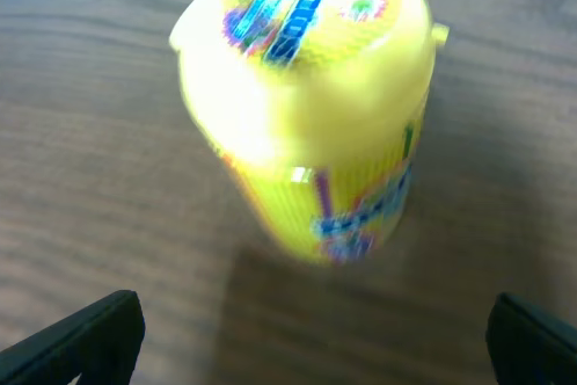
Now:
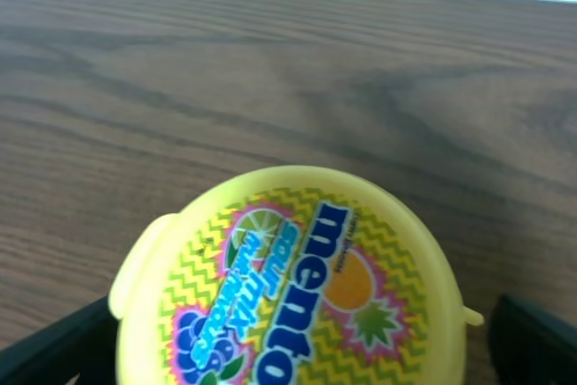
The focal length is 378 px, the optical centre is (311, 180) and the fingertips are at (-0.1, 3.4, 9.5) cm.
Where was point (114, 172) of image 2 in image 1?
[152, 68]
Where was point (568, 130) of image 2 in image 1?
[565, 12]
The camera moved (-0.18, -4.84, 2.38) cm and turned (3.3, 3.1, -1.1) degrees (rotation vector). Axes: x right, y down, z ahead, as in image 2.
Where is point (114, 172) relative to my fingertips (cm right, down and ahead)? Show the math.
Same point in image 1: (152, 68)
Lens distortion: small
Without the rotation = (152, 68) rotated by (-3.3, -3.1, 1.1) degrees = (132, 86)
Parallax in y = 86 - 172 = -86 px
Pixels from centre = 86 - 180 = -94 px
Depth = (focal length * move down - pixels from centre * move ahead) / parallax = (378 * (-4.84) - (-94) * 2.38) / (-86) = (-1829.52 - (-223.72)) / (-86) = -1605.8 / (-86) = 18.7 cm
Right of the camera ≈ -9.9 cm
Down from the camera ≈ -0.4 cm
From the fingertips = (right, down, depth) - fingertips = (-9.9, -0.4, 18.7) - (-0.1, 3.4, 9.5) = (-9.8, -3.8, 9.2) cm
Would closing now pinch that exact spot? no
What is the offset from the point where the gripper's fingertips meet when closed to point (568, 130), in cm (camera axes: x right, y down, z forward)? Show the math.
Same point in image 1: (565, 12)
Lens distortion: small
Without the rotation = (565, 12) rotated by (-3.3, -3.1, 1.1) degrees = (534, 47)
Parallax in y = 47 - 130 = -83 px
Pixels from centre = 47 - 180 = -133 px
Depth = (focal length * move down - pixels from centre * move ahead) / parallax = (378 * (-4.84) - (-133) * 2.38) / (-83) = (-1829.52 - (-316.54)) / (-83) = -1512.98 / (-83) = 18.2 cm
Right of the camera = (x - centre x) * depth / focal length = (568 - 311) * 18.2 / 378 = 12.4 cm
Down from the camera = (y - centre y) * depth / focal length = (130 - 180) * 18.2 / 378 = -2.4 cm
From the fingertips = (right, down, depth) - fingertips = (12.4, -2.4, 18.2) - (-0.1, 3.4, 9.5) = (12.5, -5.8, 8.7) cm
Would closing now pinch that exact spot? no
